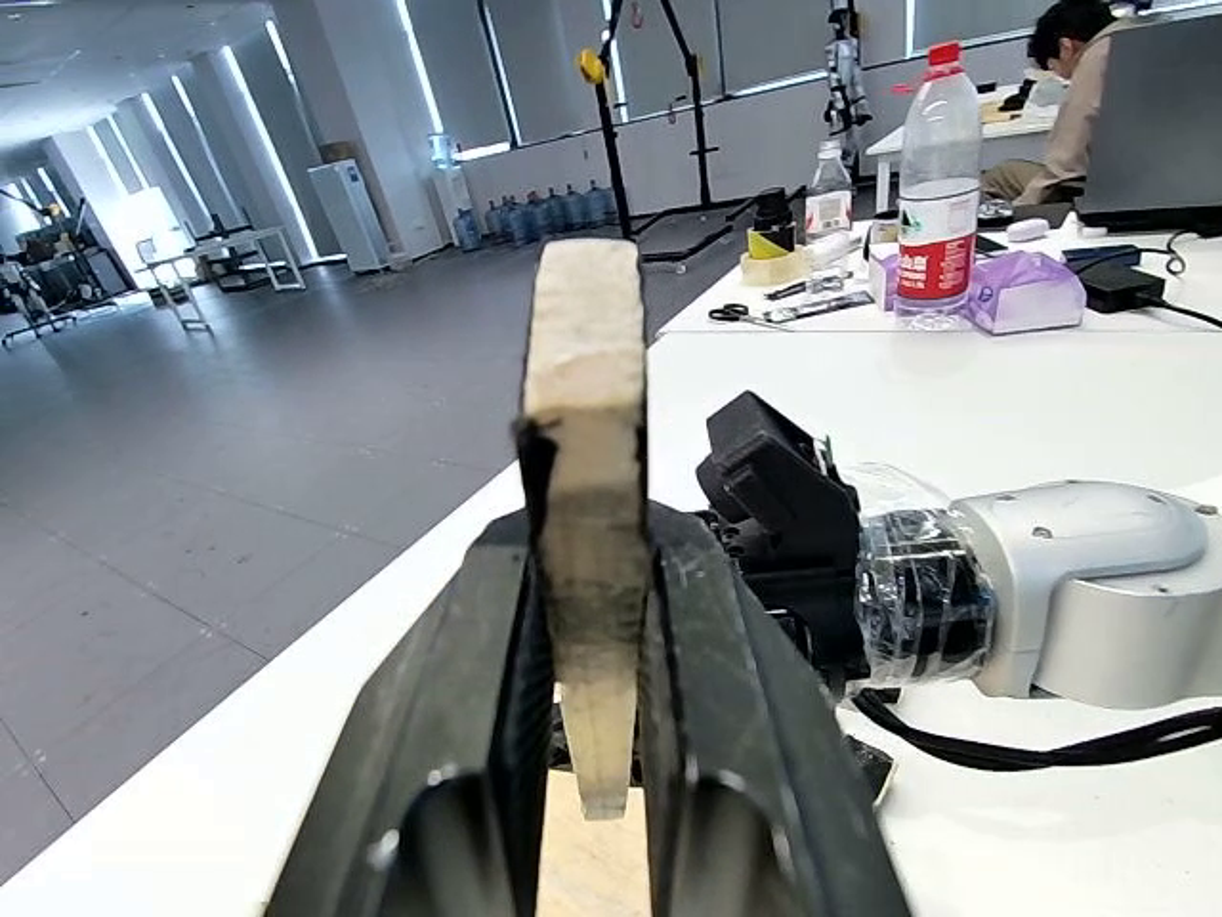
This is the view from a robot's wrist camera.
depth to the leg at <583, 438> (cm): 6.3
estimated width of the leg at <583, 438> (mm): 12
